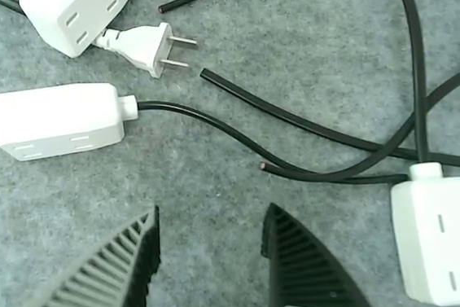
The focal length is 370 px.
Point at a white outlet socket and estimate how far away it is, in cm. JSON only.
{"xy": [53, 121], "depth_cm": 14.6}
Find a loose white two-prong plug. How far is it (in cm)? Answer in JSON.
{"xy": [146, 44], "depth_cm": 17.4}
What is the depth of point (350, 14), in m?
0.20
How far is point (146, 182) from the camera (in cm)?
16.9
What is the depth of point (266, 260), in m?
0.16
